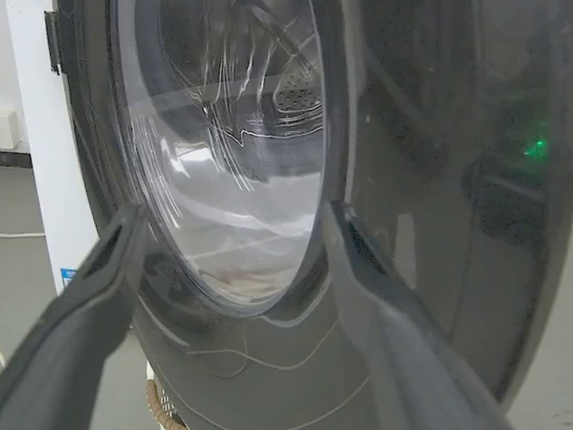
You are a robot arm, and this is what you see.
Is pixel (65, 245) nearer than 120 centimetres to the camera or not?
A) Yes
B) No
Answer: A
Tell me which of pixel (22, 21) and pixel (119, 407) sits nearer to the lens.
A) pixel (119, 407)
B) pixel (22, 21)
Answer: B
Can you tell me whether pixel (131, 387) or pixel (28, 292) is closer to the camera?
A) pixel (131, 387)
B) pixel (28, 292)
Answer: A
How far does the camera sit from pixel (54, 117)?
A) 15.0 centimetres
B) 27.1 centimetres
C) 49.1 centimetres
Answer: C
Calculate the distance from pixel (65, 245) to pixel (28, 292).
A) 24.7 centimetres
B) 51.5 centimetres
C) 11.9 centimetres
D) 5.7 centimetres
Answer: A
